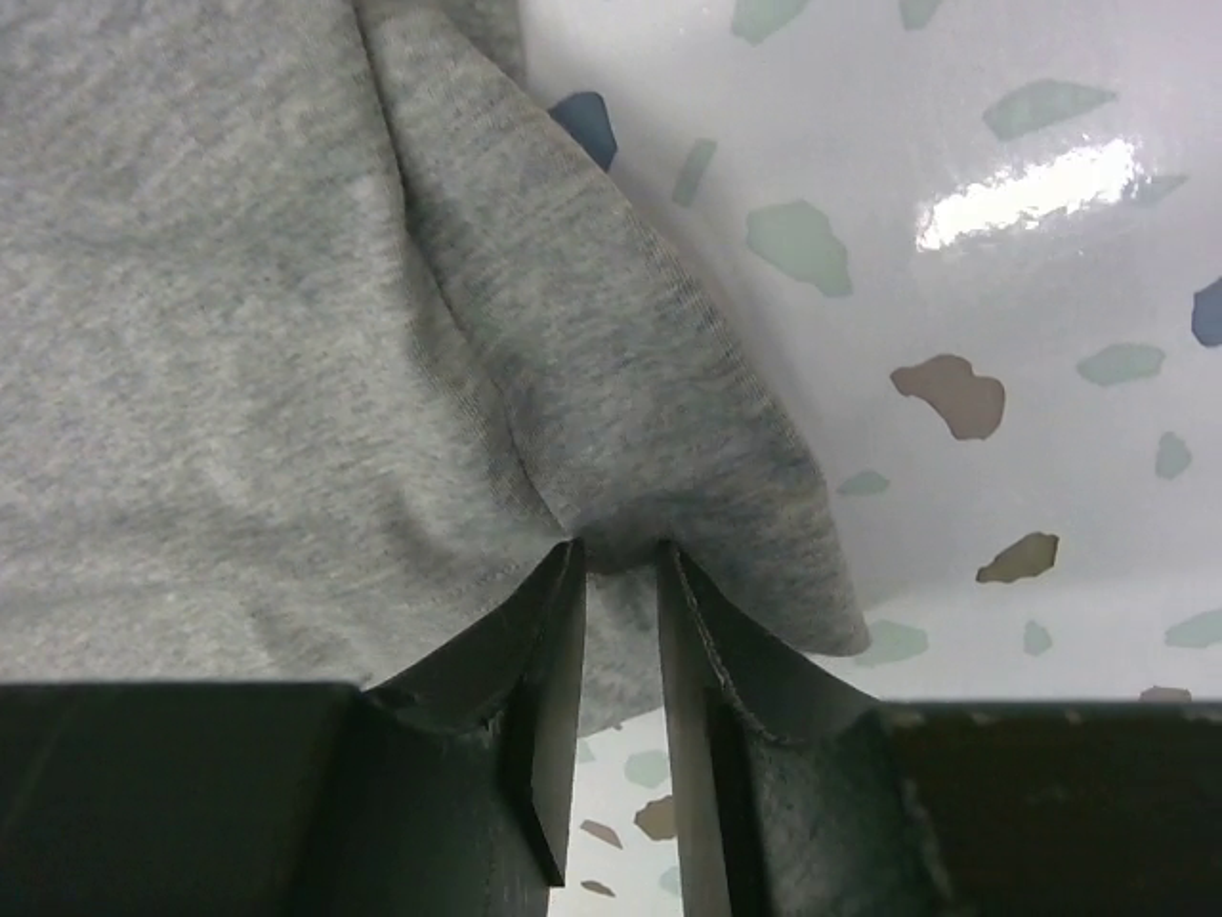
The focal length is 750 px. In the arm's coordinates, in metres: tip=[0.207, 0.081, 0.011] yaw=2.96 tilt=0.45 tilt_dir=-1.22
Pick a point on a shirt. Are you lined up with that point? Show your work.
Shirt: pixel (287, 325)
Going straight down, the gripper lands at: (619, 560)
Offset right in the image ≈ -0.062 m
Offset up in the image ≈ 0.045 m
Image right, in the arm's axes = (cos(yaw), sin(yaw)) = (cos(2.96), sin(2.96)) = (-0.984, 0.181)
Image up, in the arm's axes = (-sin(yaw), cos(yaw)) = (-0.181, -0.984)
Move = offset right × image right + offset up × image up = -0.062 × (-0.984, 0.181) + 0.045 × (-0.181, -0.984) = (0.053, -0.056) m
Goal = tip + move = (0.207, 0.081) + (0.053, -0.056) = (0.260, 0.025) m
Distance to move = √(0.053² + (-0.056)²) = 0.077 m
Lined up (within 0.02 m)? 0.077 ≥ 0.02, so no
